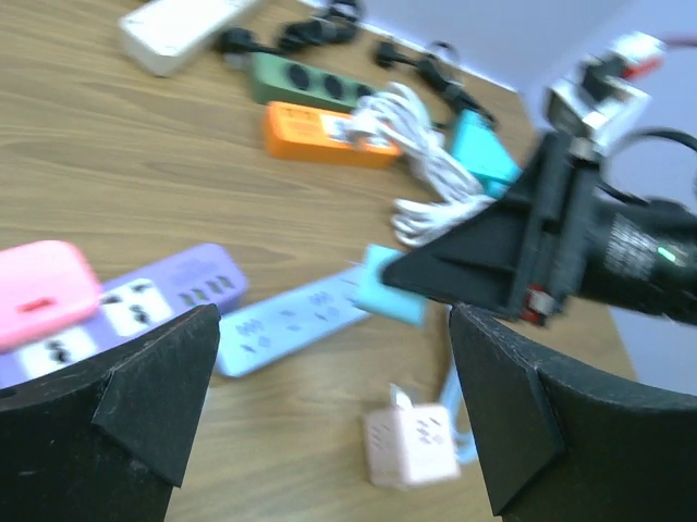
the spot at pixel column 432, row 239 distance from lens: 24.4 centimeters
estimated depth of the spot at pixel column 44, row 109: 33.3 centimeters
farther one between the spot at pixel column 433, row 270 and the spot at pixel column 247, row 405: The spot at pixel column 247, row 405
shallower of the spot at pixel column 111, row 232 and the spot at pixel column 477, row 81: The spot at pixel column 111, row 232
